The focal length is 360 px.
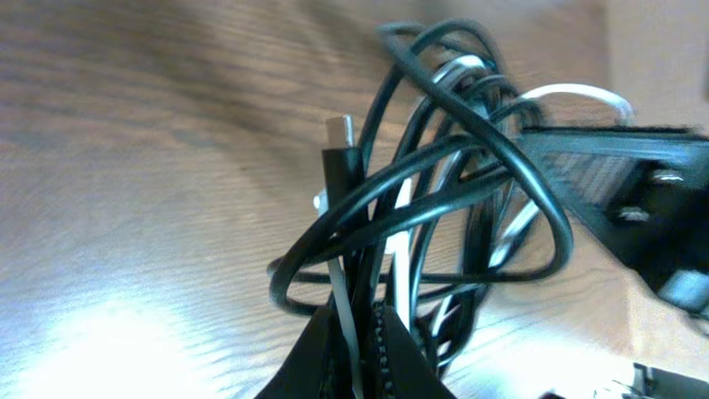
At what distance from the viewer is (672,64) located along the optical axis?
2.186 ft

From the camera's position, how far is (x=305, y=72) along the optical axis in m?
0.313

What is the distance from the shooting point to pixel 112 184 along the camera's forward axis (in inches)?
8.93

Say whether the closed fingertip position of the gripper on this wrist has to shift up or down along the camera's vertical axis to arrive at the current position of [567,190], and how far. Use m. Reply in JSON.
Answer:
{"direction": "up", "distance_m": 0.038}

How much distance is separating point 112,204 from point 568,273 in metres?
0.648

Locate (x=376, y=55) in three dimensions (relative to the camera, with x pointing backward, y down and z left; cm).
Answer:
(-36.2, -14.5, -1.9)

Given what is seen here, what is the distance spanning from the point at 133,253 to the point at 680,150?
29.9 cm

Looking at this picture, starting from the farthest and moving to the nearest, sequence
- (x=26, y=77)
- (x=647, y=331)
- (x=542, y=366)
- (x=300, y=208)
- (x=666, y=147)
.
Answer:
(x=647, y=331), (x=542, y=366), (x=300, y=208), (x=26, y=77), (x=666, y=147)

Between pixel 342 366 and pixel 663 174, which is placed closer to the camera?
pixel 342 366

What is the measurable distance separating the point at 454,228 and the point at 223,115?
28.5 cm

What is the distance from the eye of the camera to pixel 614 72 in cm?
74.1

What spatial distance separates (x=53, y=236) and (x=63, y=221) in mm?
10

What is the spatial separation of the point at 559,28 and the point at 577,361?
577 mm

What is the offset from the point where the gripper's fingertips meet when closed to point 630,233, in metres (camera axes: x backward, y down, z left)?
(-0.067, -0.018, -0.126)

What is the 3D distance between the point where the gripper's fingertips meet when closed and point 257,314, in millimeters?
209

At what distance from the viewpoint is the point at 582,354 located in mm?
627

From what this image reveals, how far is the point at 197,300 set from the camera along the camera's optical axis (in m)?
0.255

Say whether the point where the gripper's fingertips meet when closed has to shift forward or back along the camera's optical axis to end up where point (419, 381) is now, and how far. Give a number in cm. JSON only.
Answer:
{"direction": "back", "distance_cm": 3.6}

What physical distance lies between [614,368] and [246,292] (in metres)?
0.792

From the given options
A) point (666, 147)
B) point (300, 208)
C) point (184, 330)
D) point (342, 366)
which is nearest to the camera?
point (342, 366)

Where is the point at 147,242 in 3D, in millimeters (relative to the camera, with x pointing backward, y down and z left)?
(-238, 28, 139)

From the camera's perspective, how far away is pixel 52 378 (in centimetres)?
20.7

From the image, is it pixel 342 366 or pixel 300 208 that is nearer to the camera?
pixel 342 366

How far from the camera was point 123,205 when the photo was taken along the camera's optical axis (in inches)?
9.06

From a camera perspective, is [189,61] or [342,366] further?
[189,61]

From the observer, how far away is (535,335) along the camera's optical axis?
1.749 feet

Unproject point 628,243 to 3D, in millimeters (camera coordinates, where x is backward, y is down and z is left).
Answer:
(-163, 20, -124)
